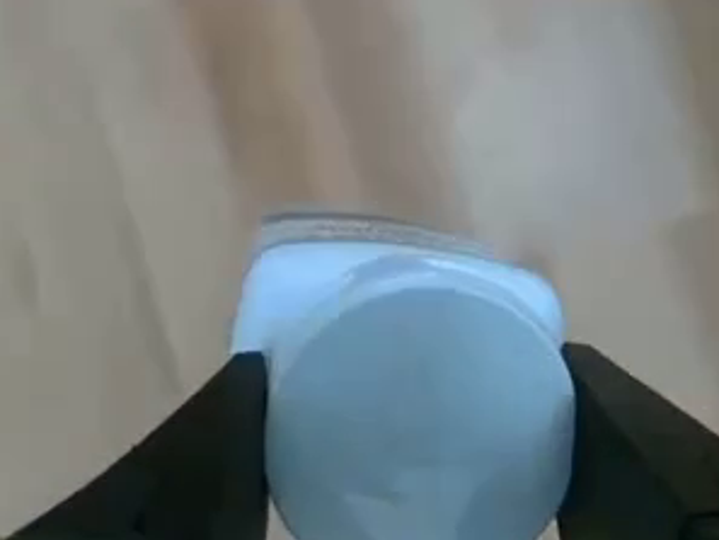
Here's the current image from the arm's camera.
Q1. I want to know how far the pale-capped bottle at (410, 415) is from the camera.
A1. It's 9.0 cm away.

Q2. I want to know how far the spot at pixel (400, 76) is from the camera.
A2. It's 30.4 cm away.

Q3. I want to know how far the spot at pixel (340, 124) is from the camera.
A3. It's 30.4 cm away.

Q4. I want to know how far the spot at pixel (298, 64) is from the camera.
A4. It's 30.4 cm away.

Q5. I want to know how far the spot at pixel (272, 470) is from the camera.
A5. It's 9.1 cm away.

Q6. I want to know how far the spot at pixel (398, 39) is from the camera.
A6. It's 30.3 cm away.

